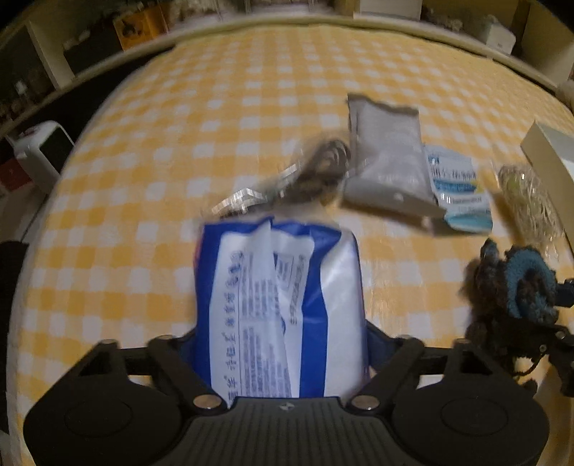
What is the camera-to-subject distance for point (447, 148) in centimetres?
22.5

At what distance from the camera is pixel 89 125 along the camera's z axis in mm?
261

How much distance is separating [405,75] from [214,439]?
1.382 feet

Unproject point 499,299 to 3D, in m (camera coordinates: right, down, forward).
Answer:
(0.135, 0.024, 0.129)

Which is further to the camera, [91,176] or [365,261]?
[91,176]

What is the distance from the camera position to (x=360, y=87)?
26.1cm

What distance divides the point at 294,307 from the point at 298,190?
0.095 metres

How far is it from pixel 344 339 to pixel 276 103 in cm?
24.2

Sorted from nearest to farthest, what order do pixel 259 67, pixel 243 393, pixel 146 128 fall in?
pixel 243 393 < pixel 146 128 < pixel 259 67

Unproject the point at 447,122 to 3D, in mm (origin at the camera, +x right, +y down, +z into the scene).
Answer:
(189, -163, 241)

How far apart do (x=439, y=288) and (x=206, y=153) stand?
0.218 m

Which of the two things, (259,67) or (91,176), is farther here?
(259,67)

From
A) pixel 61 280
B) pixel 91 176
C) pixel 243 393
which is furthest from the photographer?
pixel 91 176

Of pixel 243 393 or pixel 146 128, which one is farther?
pixel 146 128

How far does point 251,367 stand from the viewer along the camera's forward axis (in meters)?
0.101

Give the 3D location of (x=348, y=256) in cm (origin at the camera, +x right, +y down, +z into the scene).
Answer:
(2.9, -0.2, 12.2)

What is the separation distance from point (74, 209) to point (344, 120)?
27.6 centimetres

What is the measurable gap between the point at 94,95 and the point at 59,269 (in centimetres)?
57.4

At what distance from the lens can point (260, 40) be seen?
1.070ft

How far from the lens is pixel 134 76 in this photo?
0.312 meters

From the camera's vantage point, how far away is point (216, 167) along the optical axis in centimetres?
20.8

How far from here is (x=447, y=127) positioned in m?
0.238

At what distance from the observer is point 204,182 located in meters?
0.202
